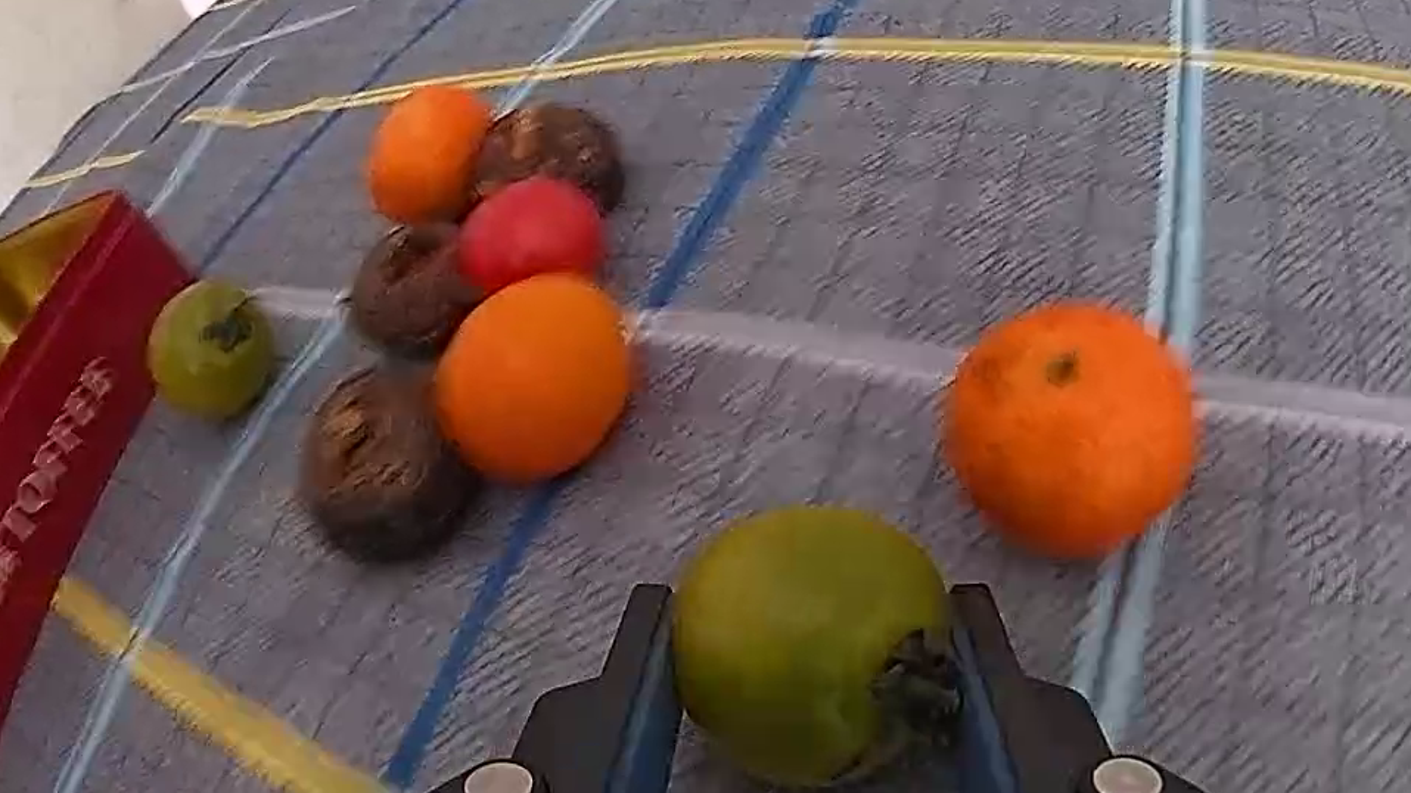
If this image were projected onto a thin translucent screen, which side of the orange located at 1072,425 would the red fruit located at 538,226 seem to be on, right or left, to someone standing behind the screen?
right
If the orange located at 1072,425 is tapped gently on its right side as the camera sees it, so it shifts a bit, are the red fruit located at 538,226 and the orange located at 1072,425 closer together or further apart afterwards?
closer together
A list sorted from nearest to farthest from the camera puts the red fruit located at 538,226 before the green fruit located at 810,618. Is that order correct or wrong?
wrong
Reading the photo as a north-up map, which of the orange located at 1072,425 or the red fruit located at 538,226 would you reach first when walking in from its southern edge?
the orange
